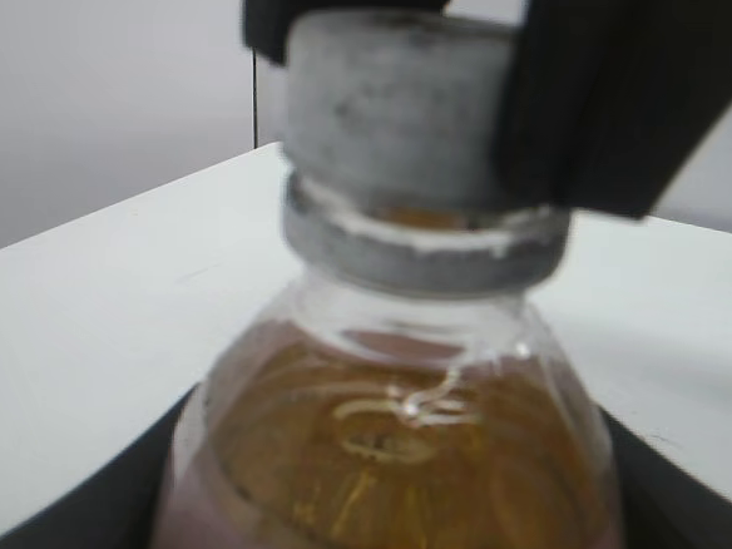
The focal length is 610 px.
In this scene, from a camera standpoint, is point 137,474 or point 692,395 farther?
point 692,395

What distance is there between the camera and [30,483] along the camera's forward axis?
27.8cm

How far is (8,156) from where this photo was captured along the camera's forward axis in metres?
0.536

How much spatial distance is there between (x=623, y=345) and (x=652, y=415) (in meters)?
0.065

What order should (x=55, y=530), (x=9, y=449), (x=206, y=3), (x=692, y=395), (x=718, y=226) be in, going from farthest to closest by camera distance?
(x=206, y=3)
(x=718, y=226)
(x=692, y=395)
(x=9, y=449)
(x=55, y=530)

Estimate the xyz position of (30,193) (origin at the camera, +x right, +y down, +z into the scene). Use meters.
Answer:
(-0.305, -0.074, 0.564)

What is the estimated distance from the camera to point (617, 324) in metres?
0.417

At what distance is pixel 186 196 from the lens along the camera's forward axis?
0.565 metres

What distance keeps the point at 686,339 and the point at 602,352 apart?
6.5 centimetres

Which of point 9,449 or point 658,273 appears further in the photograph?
point 658,273

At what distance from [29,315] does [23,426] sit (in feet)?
0.339

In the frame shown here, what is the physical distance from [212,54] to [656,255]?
1.665ft

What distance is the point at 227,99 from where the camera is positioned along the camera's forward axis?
731mm

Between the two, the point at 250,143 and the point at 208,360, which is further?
the point at 250,143

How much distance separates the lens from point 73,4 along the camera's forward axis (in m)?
0.542

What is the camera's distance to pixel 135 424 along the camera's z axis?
1.029 ft

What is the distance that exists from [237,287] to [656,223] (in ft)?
1.261

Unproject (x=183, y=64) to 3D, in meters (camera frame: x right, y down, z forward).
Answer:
(-0.198, -0.228, 0.664)

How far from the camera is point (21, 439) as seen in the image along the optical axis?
0.986 feet

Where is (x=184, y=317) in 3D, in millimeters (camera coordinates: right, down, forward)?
(-115, 27, 395)

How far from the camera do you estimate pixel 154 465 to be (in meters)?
0.090

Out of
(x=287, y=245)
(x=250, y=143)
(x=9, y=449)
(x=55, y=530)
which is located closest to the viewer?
(x=55, y=530)

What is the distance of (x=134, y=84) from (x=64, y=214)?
0.486ft
